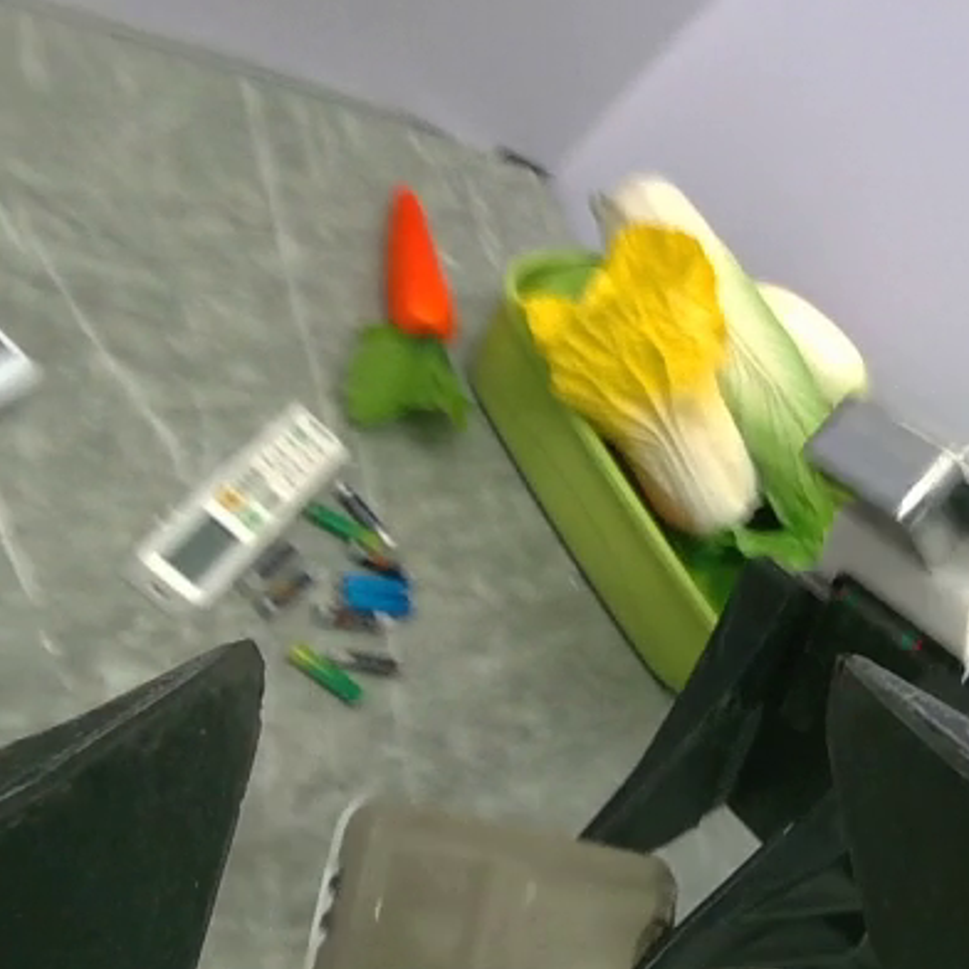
Q1. In which horizontal direction in the image should the gripper be moved to increase its clearance from the batteries near x=386, y=594?
A1. Right.

Q2. Is rightward gripper motion going to take it toward the slim white remote near x=243, y=507? Answer yes or no.
A2. No.

